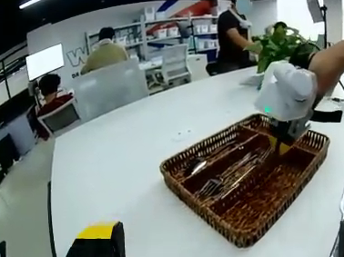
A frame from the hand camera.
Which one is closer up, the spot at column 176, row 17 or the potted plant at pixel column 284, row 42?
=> potted plant at pixel column 284, row 42
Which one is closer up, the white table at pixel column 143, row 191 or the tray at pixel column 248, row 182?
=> tray
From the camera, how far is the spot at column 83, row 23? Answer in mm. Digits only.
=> 4248
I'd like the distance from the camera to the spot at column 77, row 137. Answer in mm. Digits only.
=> 860
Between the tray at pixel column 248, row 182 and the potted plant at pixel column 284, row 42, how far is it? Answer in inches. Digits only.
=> 27.9
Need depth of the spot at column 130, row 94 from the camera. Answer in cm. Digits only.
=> 119.5
